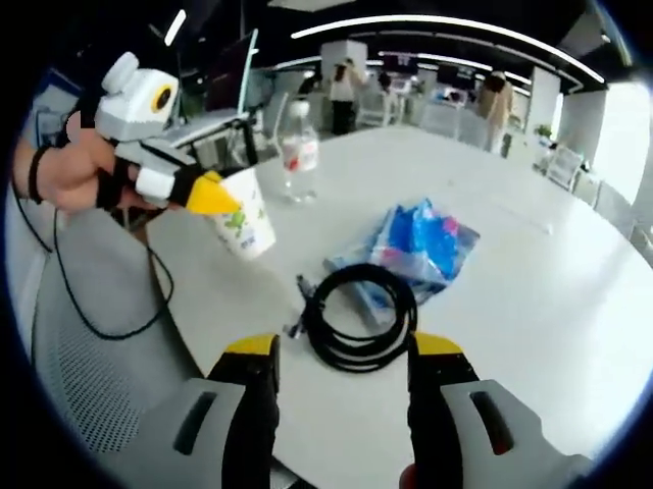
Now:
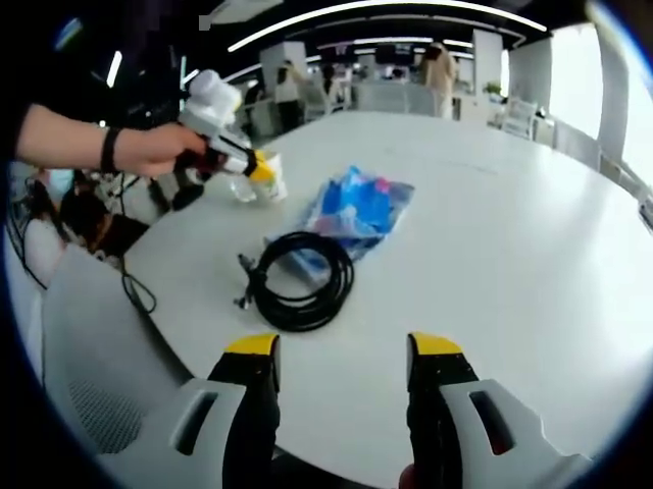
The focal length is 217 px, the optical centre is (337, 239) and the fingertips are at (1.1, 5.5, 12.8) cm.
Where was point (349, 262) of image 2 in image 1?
[414, 306]
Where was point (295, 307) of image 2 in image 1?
[350, 346]
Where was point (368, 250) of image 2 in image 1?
[432, 294]
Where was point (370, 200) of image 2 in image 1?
[437, 239]
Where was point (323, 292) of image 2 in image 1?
[384, 337]
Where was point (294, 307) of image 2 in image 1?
[349, 345]
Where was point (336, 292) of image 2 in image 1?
[396, 338]
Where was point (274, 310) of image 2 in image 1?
[327, 345]
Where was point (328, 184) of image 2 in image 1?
[395, 210]
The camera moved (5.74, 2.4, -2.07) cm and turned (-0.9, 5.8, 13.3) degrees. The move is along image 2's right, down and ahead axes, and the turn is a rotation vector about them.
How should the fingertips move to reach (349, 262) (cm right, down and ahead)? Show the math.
Same point in image 1: (414, 306)
Lens distortion: too large to triangulate
Depth by eye ≈ 22.8 cm
Right of the camera = (x − centre x) × depth / focal length = (349 − 337) × 22.8 / 217 = 1.3 cm
Down from the camera = (y − centre y) × depth / focal length = (262 − 239) × 22.8 / 217 = 2.4 cm
Offset = (right, down, depth) − fingertips = (1.3, 2.4, 22.8) − (1.1, 5.5, 12.8) = (0.2, -3.1, 10.0) cm
Would the fingertips close on that exact spot? no
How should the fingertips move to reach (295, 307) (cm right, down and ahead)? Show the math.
Same point in image 1: (350, 346)
Lens distortion: too large to triangulate
Depth by eye ≈ 20.0 cm
Right of the camera ≈ -4.0 cm
Down from the camera ≈ 6.6 cm
Offset = (right, down, depth) − fingertips = (-4.0, 6.6, 20.0) − (1.1, 5.5, 12.8) = (-5.1, 1.1, 7.2) cm
Would the fingertips close on that exact spot? no
